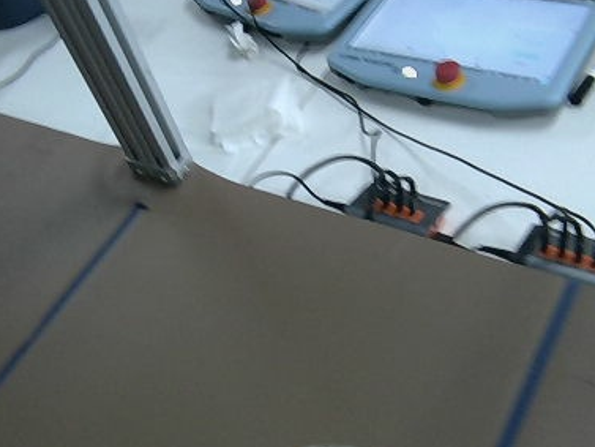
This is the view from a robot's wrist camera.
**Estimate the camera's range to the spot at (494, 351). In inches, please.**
21.2

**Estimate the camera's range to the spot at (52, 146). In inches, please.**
32.6

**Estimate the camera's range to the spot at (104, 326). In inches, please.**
25.1

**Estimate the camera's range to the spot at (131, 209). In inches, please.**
28.6

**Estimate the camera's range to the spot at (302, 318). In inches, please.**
23.4

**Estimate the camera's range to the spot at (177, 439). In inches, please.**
21.6

